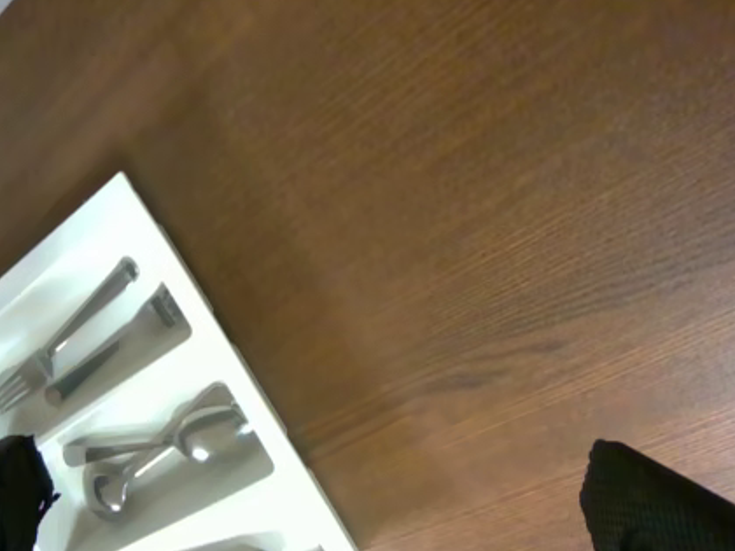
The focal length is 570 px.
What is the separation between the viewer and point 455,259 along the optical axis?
1.171ft

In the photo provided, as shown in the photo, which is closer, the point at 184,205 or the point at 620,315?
the point at 620,315

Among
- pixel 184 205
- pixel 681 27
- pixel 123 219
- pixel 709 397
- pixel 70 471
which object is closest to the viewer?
pixel 681 27

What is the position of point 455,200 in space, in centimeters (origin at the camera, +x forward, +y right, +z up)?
(35.1, 5.3, 4.6)

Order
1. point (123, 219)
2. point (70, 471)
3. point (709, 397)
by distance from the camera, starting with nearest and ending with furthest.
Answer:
point (709, 397) < point (123, 219) < point (70, 471)

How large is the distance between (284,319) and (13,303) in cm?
20.7

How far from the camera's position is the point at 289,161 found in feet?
1.223

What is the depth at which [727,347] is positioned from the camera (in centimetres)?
32.8

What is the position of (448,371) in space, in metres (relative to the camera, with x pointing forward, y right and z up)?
(0.370, 0.051, -0.061)

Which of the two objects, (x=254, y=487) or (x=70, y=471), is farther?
(x=70, y=471)

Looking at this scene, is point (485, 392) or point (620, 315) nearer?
point (620, 315)

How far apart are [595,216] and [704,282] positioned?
0.215ft

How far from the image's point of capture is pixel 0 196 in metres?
0.441

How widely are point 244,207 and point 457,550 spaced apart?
0.892ft

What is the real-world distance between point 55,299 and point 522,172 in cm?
35.2

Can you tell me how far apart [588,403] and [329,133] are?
0.746ft

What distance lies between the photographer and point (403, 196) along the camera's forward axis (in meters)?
0.358

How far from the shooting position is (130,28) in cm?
38.5

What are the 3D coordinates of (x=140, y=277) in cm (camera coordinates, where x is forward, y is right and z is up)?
(41.0, -16.9, -0.1)

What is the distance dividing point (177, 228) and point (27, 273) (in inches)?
4.44

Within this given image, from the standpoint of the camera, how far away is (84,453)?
451mm

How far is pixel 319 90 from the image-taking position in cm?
36.0

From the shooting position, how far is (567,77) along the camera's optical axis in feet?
1.062
